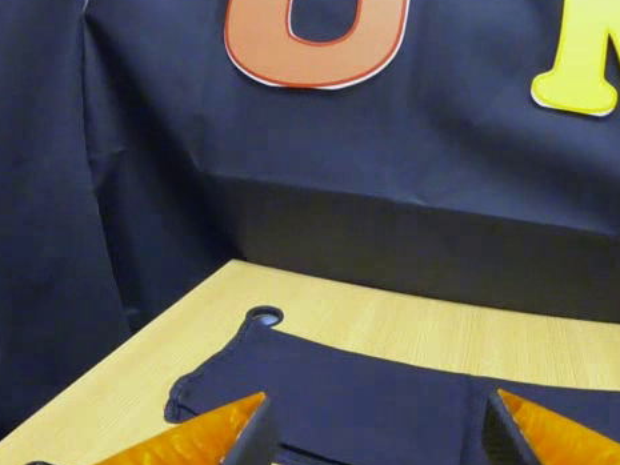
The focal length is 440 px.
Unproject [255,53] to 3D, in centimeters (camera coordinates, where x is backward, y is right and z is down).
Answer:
(-54.7, -8.6, -27.9)

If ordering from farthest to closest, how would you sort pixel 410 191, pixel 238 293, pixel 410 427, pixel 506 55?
pixel 238 293 > pixel 410 191 > pixel 506 55 > pixel 410 427

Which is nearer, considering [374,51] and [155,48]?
[374,51]

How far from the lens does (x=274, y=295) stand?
0.652 meters

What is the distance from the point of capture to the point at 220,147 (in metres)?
0.615

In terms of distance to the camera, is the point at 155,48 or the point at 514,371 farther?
the point at 155,48

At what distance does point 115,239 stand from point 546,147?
0.756 meters

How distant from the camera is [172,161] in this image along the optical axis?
0.676m

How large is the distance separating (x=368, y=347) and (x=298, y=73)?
420 millimetres

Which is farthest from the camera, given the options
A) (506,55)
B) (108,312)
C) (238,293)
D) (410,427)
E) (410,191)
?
(108,312)

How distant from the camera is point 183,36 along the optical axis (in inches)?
22.54

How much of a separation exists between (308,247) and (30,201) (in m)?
0.507

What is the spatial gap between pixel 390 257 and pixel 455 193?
156 mm

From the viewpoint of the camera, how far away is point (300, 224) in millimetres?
646

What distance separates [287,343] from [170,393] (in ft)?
0.545

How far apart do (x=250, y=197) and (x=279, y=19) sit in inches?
11.83

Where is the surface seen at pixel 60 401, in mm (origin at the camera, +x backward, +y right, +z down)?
(-384, -289, 207)

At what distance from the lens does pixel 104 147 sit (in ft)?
2.318

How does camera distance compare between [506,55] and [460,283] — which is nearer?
[506,55]

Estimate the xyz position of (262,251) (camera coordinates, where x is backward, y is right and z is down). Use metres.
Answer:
(-0.723, -0.082, 0.036)

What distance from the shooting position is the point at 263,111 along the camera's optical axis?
0.572 meters

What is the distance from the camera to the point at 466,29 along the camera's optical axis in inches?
17.71

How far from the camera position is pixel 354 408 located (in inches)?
15.81
